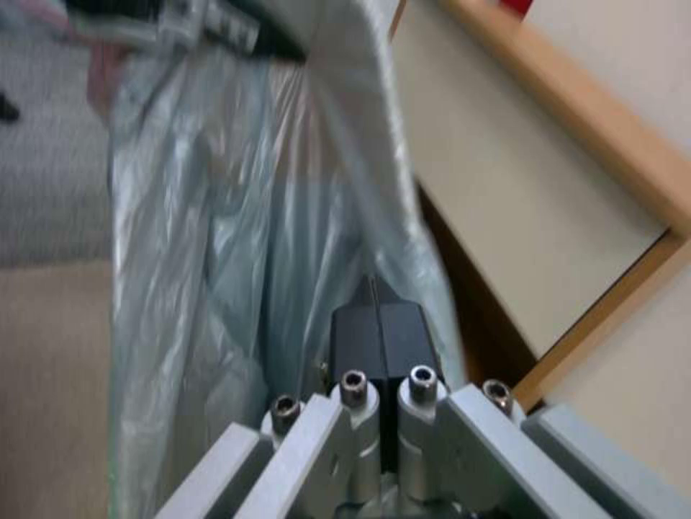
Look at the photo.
The camera depth at the spot at (530, 228) is 0.394 m.
The camera depth at the spot at (610, 388) is 0.643 m.
The camera depth at the spot at (638, 223) is 0.310 m.
The camera depth at the spot at (631, 43) is 0.566 m.
